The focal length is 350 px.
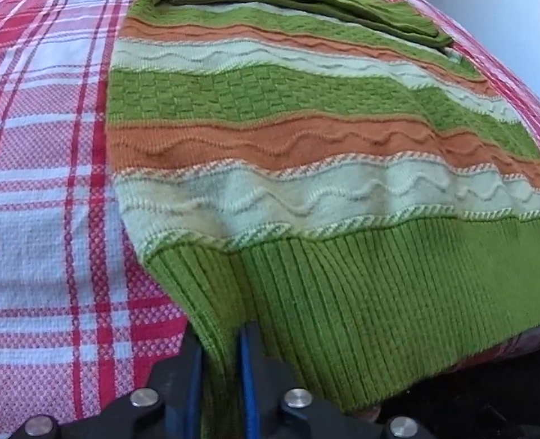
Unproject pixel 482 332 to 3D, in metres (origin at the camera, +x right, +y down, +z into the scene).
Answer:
(0.111, 0.054, 0.145)

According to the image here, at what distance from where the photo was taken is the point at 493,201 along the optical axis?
0.200 metres

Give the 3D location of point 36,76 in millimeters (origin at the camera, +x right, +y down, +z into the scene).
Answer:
(-141, -94, 165)

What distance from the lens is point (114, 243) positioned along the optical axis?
125 millimetres

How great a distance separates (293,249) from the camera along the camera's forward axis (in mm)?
137

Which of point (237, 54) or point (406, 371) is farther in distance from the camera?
point (237, 54)

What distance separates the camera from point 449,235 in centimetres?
16.6

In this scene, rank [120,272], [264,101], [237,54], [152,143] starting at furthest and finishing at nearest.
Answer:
[237,54]
[264,101]
[152,143]
[120,272]

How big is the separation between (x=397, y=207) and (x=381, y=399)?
0.296ft

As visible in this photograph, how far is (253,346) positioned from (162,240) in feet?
0.162

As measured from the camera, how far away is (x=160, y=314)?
0.413 feet

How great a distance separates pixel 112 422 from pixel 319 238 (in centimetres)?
10.7

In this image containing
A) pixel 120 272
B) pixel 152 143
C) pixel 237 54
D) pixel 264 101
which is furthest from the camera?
pixel 237 54

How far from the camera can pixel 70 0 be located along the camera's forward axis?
0.259m

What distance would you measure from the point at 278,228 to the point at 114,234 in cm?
6.6

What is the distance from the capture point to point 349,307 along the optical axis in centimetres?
13.3

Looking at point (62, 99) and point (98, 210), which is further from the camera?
point (62, 99)

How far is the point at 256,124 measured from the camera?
174mm

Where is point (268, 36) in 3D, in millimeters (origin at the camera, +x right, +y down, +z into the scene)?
(3, -141, 239)

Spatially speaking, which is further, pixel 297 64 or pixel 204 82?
pixel 297 64

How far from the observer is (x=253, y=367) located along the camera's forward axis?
9.0 centimetres

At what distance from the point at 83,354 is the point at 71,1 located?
1.115 feet

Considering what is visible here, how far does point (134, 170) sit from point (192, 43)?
0.409ft
